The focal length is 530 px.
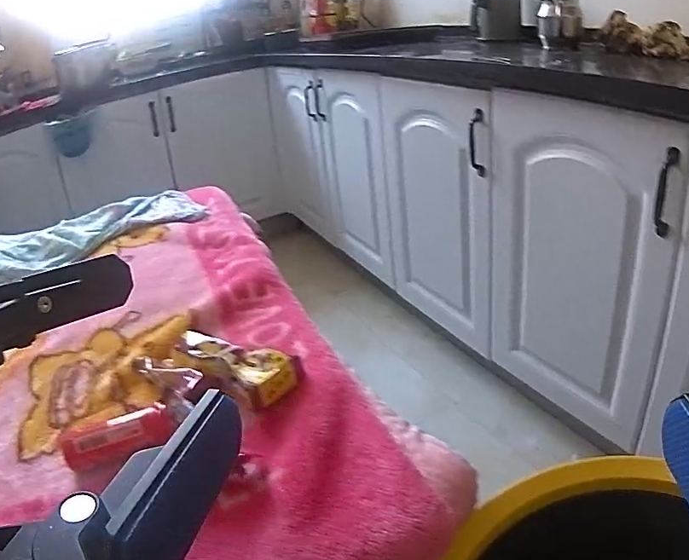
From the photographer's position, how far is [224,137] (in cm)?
187.6

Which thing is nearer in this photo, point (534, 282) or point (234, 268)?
point (234, 268)

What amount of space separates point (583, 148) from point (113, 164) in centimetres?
157.9

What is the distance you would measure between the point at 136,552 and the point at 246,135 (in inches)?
77.03

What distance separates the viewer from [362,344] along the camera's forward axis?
4.666ft

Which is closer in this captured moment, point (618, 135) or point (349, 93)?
point (618, 135)

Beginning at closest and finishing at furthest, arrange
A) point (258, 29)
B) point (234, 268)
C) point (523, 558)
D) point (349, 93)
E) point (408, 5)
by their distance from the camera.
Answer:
1. point (523, 558)
2. point (234, 268)
3. point (349, 93)
4. point (408, 5)
5. point (258, 29)

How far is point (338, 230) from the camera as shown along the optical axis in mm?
1693

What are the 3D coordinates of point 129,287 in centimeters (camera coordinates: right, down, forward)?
(-8.1, 0.3, 18.3)

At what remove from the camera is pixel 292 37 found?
204.4 cm

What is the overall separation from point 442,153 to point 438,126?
5.8cm

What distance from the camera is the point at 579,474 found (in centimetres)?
34.9

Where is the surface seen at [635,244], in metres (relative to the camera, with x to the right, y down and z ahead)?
(0.413, -0.049, 0.665)

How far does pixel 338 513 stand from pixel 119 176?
1.73 meters

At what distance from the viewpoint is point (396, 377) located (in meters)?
1.28

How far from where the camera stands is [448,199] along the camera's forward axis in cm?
107.3

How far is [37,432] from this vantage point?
39.3cm

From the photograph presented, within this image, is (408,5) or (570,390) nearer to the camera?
(570,390)

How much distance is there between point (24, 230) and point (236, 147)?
87.2 centimetres

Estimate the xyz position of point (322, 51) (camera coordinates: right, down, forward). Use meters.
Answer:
(-0.085, -0.667, 1.445)

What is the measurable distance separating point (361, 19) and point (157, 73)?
89.1 centimetres

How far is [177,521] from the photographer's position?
87 mm

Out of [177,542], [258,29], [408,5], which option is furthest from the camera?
[258,29]
